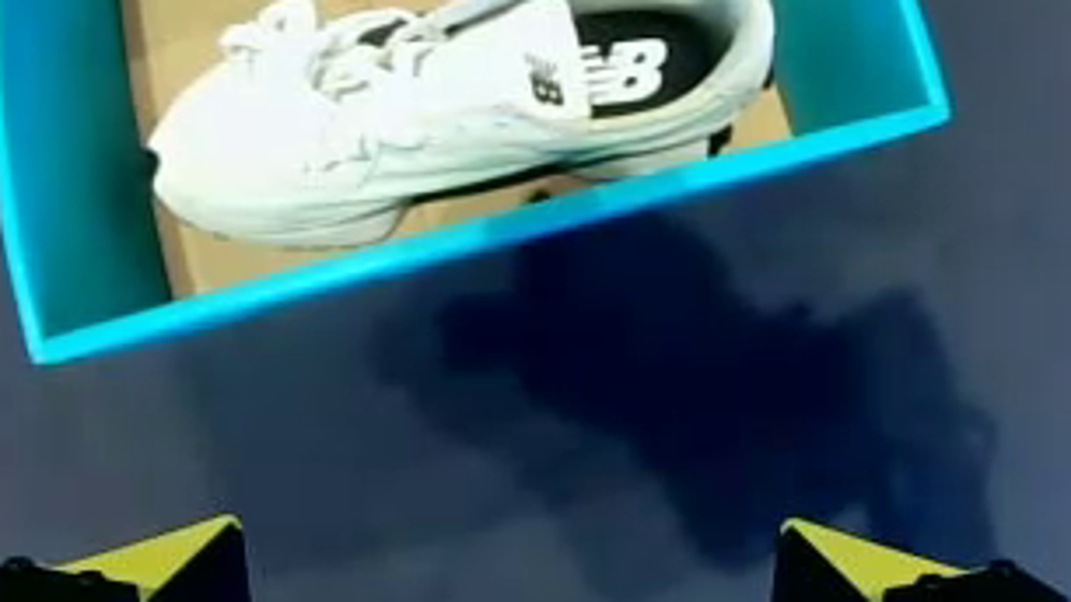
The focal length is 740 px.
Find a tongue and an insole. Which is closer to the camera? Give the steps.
Tongue: at (516, 61), depth: about 28.2 cm
Insole: at (649, 61), depth: about 33.8 cm
Comparison: 28.2 < 33.8
Closer to the camera: tongue
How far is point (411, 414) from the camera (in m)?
0.381
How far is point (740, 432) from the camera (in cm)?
39.1
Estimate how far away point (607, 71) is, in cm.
33.9
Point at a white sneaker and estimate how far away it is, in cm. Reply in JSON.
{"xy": [306, 141], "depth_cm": 29.2}
